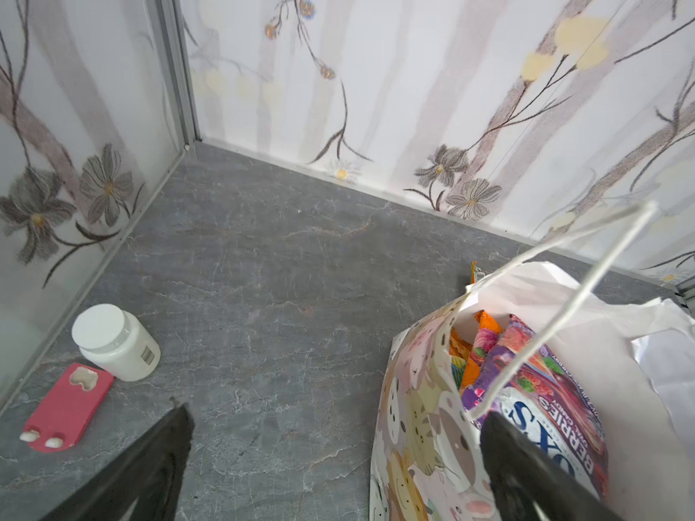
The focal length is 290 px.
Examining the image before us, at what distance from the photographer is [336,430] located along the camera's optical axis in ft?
1.190

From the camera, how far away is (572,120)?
502 mm

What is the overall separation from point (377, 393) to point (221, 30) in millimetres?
557

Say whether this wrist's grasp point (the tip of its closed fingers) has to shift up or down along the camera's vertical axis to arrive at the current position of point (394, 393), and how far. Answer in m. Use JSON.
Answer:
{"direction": "down", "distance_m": 0.061}

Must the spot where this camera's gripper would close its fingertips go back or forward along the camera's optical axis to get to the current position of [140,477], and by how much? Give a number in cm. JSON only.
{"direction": "back", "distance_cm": 2.4}

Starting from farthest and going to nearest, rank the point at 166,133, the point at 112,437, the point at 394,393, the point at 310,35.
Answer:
the point at 166,133 → the point at 310,35 → the point at 112,437 → the point at 394,393

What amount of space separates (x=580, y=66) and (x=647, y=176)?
10.74 inches

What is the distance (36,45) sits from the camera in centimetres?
27.1

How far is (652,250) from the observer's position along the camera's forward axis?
2.275 feet

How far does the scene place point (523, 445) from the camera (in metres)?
0.078

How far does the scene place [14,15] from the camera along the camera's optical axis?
0.247 m

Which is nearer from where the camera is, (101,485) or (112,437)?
(101,485)

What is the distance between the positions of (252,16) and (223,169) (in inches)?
8.96

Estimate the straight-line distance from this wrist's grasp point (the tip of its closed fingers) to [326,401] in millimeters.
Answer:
307

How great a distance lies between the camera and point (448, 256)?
0.570 meters

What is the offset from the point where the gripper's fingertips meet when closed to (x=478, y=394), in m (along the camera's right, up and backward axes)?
(0.102, -0.043, -0.129)

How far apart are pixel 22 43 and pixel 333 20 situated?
357 millimetres

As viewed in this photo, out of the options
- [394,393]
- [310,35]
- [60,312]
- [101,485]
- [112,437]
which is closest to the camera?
[101,485]

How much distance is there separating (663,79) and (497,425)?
63.1 cm

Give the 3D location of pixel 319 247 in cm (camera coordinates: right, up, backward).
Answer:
(-4.8, 2.1, -49.7)

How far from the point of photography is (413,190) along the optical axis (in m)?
0.635

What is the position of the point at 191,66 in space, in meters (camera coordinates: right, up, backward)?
(-0.267, 0.311, -0.482)

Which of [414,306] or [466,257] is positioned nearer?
[414,306]

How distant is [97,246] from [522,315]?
0.563 meters

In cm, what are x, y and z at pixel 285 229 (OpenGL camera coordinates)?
(-10.8, 5.0, -49.8)

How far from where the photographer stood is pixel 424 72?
1.534 feet
